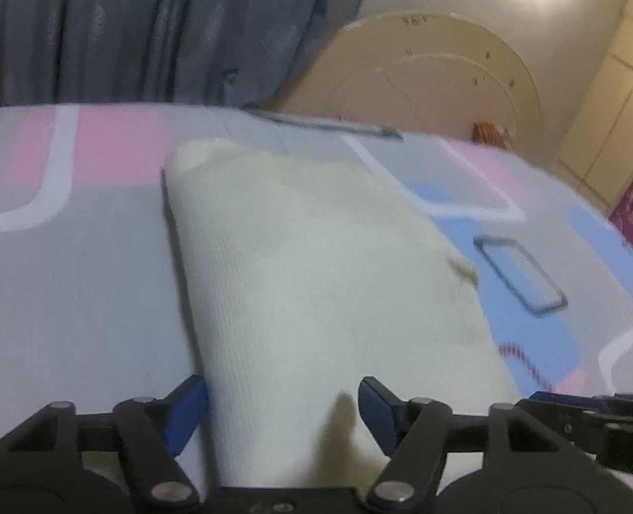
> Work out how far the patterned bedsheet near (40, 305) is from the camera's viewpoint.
15.9 centimeters
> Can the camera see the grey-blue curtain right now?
yes
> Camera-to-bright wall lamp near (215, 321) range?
no bright wall lamp in view
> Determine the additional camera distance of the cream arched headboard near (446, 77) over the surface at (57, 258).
133.1 centimeters
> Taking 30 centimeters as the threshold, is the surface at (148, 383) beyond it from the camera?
no
